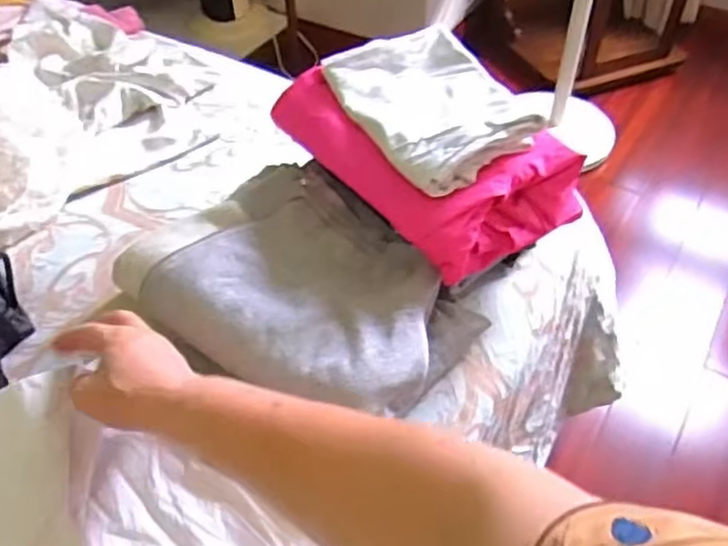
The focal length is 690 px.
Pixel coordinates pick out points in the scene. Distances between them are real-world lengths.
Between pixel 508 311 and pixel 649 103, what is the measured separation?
5.671ft

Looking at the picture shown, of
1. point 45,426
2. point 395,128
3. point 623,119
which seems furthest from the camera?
point 623,119

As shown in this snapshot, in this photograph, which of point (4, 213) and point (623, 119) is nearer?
point (4, 213)

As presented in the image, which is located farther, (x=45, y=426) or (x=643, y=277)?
(x=643, y=277)

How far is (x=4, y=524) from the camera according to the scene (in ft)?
1.618

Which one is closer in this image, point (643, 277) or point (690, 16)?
point (643, 277)

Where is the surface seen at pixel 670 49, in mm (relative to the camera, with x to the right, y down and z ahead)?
(937, -683, 2118)

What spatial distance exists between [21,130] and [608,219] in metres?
1.415

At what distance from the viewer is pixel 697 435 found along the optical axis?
1.280 meters

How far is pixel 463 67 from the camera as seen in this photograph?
0.723 m

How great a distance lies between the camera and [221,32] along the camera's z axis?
84.14 inches

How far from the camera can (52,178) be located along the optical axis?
826mm

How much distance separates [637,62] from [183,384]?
2.044m

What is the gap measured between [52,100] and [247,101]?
0.787 feet

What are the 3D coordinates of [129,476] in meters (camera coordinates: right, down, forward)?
(-0.190, 0.165, 0.562)

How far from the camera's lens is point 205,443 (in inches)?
17.35

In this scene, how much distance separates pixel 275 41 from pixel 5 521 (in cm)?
182.9

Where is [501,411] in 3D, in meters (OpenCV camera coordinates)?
(0.136, 0.137, 0.685)

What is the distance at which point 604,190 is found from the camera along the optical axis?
5.858 ft

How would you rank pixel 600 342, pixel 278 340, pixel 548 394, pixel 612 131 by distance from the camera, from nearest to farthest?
pixel 278 340, pixel 548 394, pixel 600 342, pixel 612 131

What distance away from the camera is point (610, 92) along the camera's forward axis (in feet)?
7.070

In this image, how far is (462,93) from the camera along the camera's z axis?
683 millimetres

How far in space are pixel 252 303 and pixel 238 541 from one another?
0.632ft
